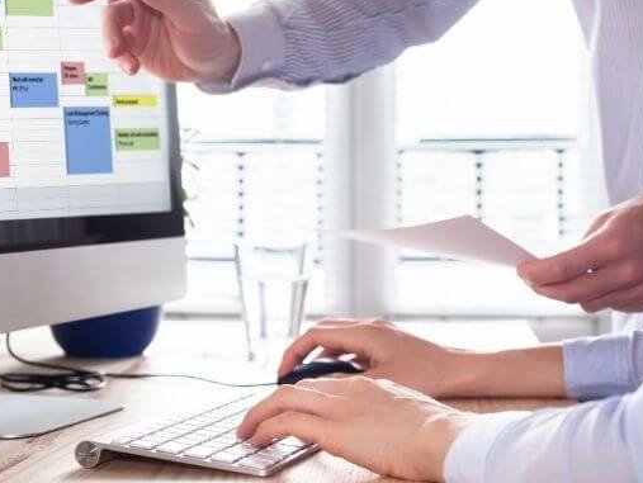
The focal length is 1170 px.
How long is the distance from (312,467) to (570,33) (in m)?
2.30

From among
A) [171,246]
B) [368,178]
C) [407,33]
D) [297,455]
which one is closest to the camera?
[297,455]

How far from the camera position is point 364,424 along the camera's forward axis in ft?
3.29

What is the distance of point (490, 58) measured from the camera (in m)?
3.14

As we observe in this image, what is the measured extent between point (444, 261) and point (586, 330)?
42 centimetres

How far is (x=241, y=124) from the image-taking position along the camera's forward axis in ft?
10.5

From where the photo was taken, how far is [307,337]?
134 cm

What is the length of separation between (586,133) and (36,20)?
2.03 m

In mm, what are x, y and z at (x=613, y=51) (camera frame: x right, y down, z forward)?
(432, -282, 1765)

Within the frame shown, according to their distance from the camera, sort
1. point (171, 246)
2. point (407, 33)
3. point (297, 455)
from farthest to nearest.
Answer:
point (407, 33), point (171, 246), point (297, 455)

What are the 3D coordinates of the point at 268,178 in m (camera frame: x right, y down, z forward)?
(-0.15, -0.17, 3.23)

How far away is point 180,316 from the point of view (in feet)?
10.2

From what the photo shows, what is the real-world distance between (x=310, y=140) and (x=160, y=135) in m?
1.66

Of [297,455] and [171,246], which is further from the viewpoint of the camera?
[171,246]

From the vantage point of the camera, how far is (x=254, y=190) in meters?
3.23

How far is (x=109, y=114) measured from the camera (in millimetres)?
1456

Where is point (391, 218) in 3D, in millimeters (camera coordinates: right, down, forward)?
(185, -61, 3130)

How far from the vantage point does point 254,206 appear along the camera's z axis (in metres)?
3.23

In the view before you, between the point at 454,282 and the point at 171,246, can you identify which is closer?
the point at 171,246

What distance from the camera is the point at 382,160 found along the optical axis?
123 inches

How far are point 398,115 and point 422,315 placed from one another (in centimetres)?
54

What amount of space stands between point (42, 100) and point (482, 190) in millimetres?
2030

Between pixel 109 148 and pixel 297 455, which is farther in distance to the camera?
pixel 109 148
